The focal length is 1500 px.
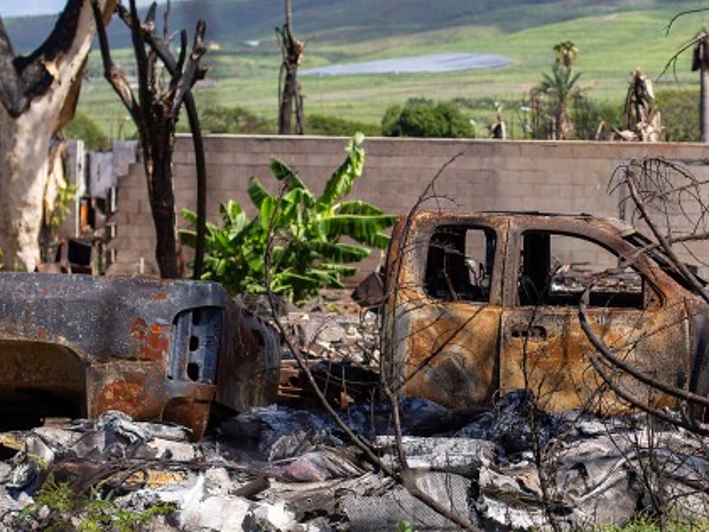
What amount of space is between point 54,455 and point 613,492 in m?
3.02

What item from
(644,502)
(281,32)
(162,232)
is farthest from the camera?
(281,32)

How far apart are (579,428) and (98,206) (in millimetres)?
20960

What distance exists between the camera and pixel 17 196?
1641 cm

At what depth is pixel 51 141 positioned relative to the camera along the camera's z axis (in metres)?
17.2

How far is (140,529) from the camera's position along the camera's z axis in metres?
7.07

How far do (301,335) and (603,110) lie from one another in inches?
2479

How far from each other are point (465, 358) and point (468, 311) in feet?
0.95

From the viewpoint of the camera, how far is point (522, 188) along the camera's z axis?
20872mm

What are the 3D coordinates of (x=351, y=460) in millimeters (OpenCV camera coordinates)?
(-14, 1056, 8166)

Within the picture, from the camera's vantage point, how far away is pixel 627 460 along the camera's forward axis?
25.1ft

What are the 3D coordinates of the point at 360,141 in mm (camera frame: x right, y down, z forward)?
(81, -1603, 19382)

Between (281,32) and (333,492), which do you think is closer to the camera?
(333,492)

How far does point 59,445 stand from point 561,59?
56.4 metres

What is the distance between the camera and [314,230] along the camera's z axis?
17053mm

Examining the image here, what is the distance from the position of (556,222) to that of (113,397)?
2895mm

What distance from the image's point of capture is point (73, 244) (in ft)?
65.7

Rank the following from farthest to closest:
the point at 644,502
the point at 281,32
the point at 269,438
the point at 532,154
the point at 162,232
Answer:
1. the point at 281,32
2. the point at 532,154
3. the point at 162,232
4. the point at 269,438
5. the point at 644,502

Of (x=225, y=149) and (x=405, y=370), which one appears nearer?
(x=405, y=370)

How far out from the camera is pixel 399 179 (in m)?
21.3

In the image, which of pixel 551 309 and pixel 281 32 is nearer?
pixel 551 309

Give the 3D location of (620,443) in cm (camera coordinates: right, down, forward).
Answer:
(147, 98, 821)

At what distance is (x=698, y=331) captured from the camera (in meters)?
8.91
